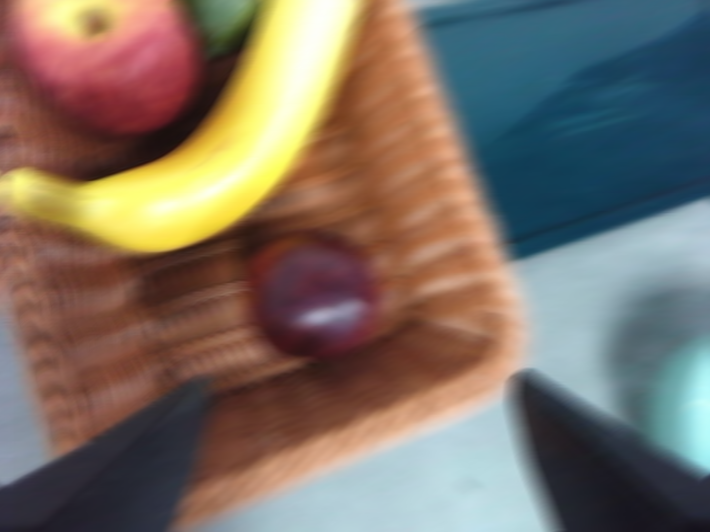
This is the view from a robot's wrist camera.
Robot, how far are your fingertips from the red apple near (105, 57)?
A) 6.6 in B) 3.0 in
A) 6.6 in

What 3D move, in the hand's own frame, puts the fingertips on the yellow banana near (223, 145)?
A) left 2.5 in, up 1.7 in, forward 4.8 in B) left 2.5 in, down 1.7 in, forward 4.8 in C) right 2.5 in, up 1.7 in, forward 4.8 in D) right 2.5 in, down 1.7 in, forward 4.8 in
A) left 2.5 in, up 1.7 in, forward 4.8 in

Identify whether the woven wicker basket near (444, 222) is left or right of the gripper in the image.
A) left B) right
B) right

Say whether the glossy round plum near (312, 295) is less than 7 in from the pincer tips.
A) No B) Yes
B) Yes

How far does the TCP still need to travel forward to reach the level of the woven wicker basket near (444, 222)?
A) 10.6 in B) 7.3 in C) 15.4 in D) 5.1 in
D) 5.1 in

